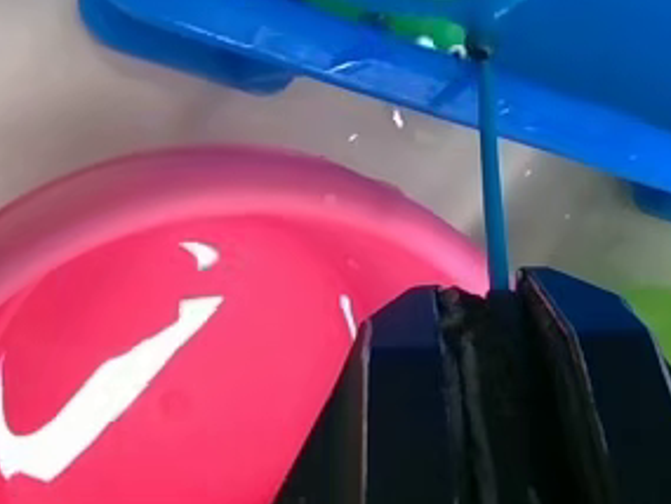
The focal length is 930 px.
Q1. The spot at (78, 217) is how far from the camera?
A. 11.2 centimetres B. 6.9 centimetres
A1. A

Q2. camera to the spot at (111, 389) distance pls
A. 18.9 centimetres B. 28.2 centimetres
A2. A

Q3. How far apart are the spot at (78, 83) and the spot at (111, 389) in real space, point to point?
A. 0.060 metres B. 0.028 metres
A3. A

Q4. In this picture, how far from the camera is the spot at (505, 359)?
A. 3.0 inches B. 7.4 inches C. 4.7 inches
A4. A

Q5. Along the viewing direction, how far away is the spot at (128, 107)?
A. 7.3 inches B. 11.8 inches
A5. A

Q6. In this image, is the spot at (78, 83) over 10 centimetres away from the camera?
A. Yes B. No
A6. A

